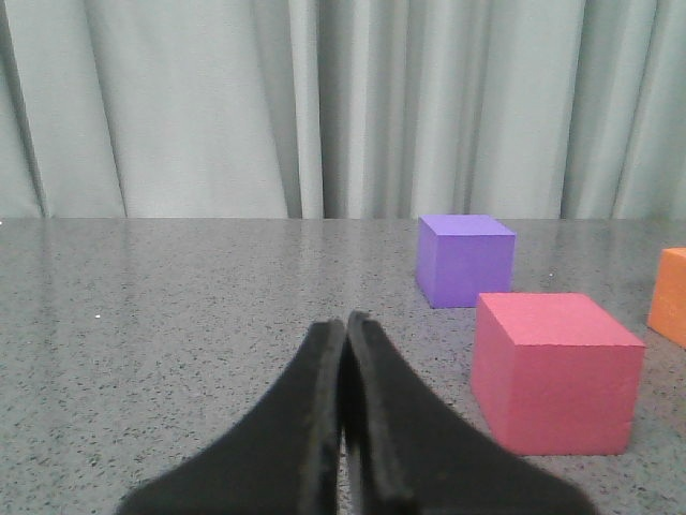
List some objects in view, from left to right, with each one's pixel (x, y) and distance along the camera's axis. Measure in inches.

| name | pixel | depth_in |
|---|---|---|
| white curtain | [264, 108] | 24.7 |
| purple box | [460, 258] | 15.7 |
| red box | [552, 373] | 9.5 |

